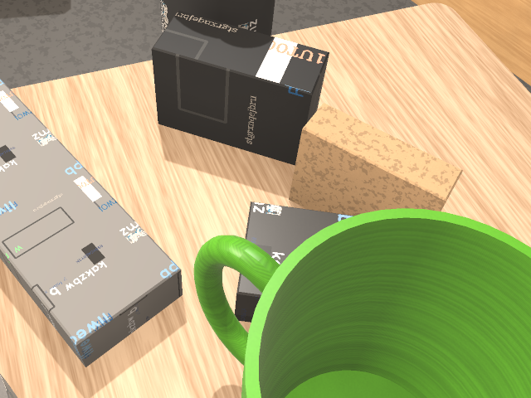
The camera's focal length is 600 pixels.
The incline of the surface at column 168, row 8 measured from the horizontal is 90 degrees.
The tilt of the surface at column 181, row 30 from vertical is 90 degrees.
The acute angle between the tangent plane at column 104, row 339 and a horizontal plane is 90 degrees.
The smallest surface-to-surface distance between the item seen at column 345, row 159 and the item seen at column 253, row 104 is 0.7 cm.
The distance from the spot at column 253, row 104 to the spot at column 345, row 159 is 6.0 cm.
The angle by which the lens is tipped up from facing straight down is 36 degrees.
